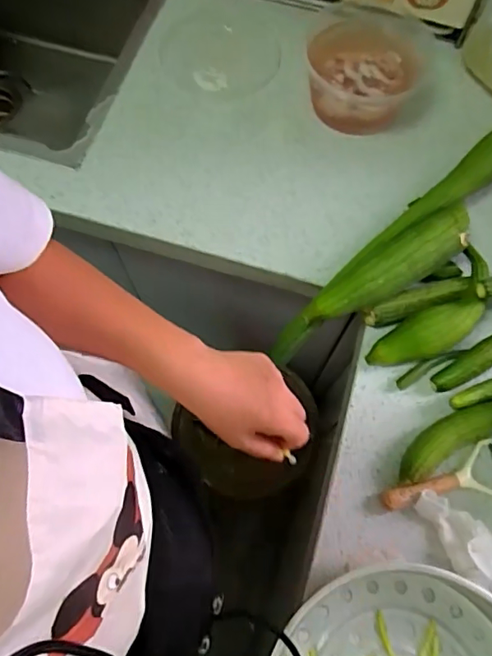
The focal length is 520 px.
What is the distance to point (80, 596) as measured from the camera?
29.5cm

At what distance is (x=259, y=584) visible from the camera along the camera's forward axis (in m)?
1.074

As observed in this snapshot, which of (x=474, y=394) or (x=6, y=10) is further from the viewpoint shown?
(x=6, y=10)

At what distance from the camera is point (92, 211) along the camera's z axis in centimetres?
65.8

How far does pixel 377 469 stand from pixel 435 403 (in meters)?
0.101

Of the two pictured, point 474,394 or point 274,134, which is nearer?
point 474,394

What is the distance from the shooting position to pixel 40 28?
3.075 ft

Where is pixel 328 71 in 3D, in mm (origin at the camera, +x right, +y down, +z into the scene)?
(108, -337, 664)

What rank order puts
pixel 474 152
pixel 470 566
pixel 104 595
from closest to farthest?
pixel 104 595
pixel 470 566
pixel 474 152

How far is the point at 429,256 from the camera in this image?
567 millimetres

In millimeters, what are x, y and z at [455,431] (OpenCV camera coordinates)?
(214, 103, 540)

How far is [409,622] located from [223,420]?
0.286 meters

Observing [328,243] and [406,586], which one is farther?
[328,243]

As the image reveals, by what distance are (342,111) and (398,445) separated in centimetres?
42.5

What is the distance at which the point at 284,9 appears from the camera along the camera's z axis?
2.577ft

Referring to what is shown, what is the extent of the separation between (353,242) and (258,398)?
30.8 centimetres

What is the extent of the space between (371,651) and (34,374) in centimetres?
42.2

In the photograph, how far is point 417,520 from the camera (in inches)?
21.67

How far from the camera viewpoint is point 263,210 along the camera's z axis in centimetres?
66.6

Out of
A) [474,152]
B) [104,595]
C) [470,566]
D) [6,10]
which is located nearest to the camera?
[104,595]

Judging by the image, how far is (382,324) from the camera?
597 millimetres

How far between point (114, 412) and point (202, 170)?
453 mm

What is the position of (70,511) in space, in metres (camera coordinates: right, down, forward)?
(-0.083, 0.086, 0.251)
